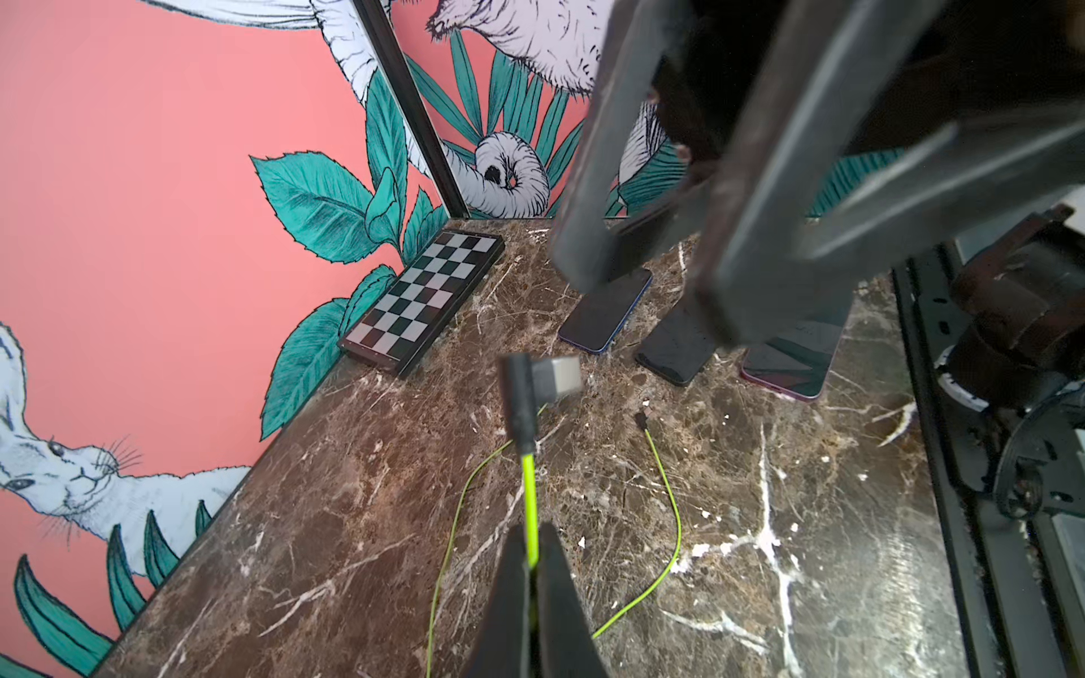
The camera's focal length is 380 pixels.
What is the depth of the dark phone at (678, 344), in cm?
43.5
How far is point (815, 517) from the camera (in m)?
0.310
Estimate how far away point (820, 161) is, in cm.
5.1
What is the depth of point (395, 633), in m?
0.342
